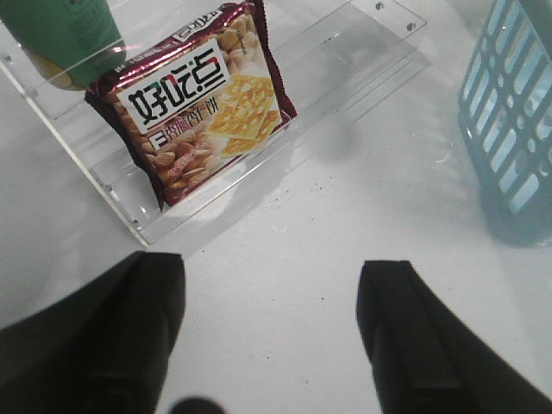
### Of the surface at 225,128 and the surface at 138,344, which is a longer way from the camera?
The surface at 225,128.

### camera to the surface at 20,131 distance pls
42.2 centimeters.

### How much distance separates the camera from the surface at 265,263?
34.7 centimeters.

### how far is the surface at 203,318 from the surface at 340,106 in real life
23.8 centimeters.

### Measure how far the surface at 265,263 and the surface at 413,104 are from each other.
21.7 centimeters.

